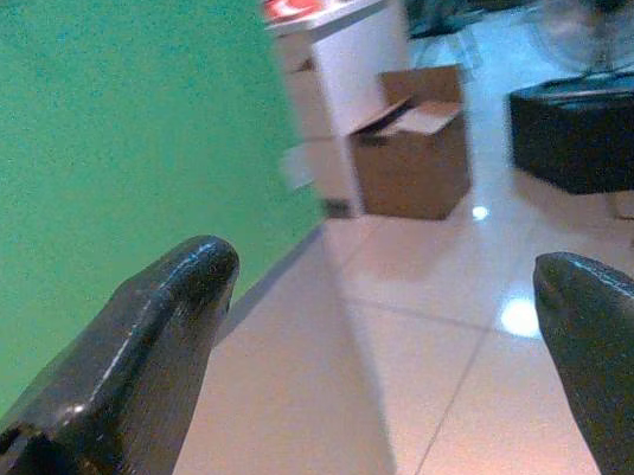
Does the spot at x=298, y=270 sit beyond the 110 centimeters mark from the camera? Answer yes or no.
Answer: No
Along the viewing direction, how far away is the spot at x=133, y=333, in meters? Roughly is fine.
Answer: 0.07 meters
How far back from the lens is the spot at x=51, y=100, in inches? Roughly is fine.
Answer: 13 inches
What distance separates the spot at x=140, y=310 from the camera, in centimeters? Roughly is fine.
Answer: 7 centimeters
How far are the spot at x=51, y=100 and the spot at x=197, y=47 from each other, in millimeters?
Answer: 130 millimeters
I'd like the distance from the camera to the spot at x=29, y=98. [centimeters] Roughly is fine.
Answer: 31 centimeters
